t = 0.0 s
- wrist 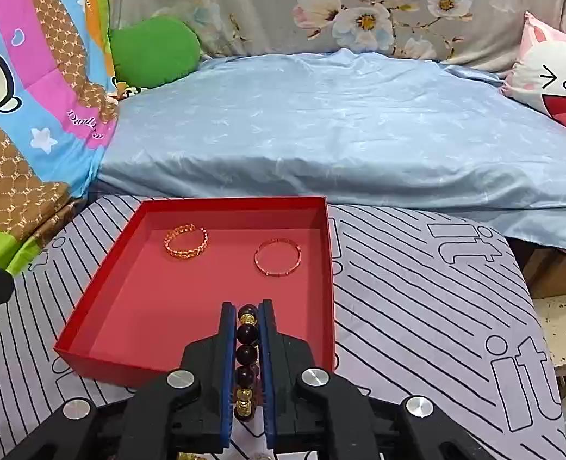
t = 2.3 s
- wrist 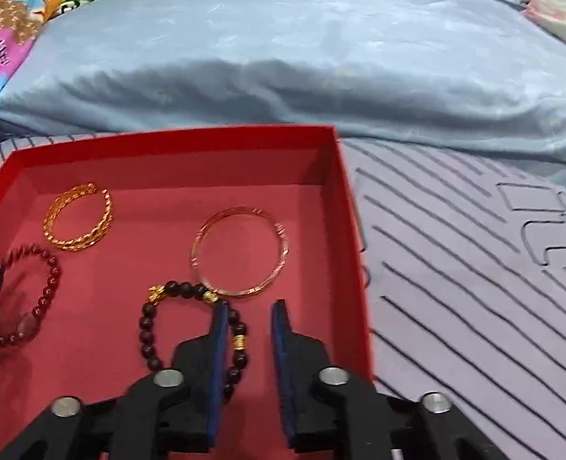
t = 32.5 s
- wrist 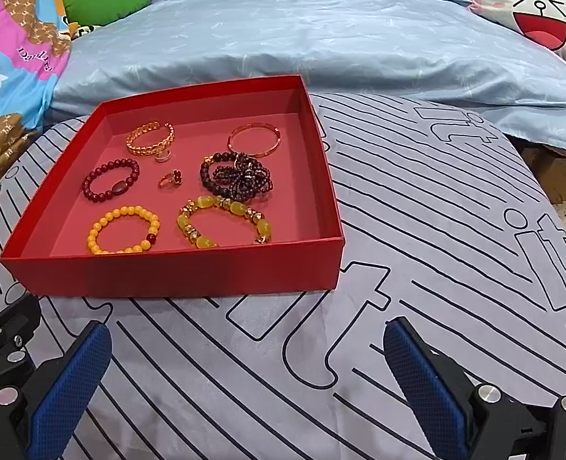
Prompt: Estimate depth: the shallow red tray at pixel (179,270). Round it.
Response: about 19 centimetres

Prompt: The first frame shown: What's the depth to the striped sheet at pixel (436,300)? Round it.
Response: about 33 centimetres

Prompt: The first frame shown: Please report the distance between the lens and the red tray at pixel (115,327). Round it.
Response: about 32 centimetres

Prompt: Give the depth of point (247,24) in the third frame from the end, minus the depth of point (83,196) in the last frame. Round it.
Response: 77 centimetres

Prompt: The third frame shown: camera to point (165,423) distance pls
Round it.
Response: about 16 centimetres

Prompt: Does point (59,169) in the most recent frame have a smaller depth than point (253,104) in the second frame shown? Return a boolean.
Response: true

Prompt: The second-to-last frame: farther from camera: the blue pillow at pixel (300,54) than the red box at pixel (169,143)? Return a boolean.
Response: true

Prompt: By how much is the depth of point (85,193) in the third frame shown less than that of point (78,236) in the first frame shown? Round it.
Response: 16 centimetres

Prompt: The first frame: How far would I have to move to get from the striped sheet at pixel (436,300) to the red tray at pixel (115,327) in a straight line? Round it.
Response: about 34 centimetres

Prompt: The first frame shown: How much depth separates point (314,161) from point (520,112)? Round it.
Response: about 23 centimetres

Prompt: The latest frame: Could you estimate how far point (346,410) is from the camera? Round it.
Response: about 17 centimetres

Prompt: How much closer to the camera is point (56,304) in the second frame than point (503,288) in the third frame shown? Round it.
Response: 4 centimetres

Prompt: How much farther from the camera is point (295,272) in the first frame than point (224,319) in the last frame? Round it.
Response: 17 centimetres

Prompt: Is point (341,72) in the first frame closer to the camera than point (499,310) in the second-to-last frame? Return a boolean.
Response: false

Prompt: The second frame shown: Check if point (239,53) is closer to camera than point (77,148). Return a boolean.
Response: false

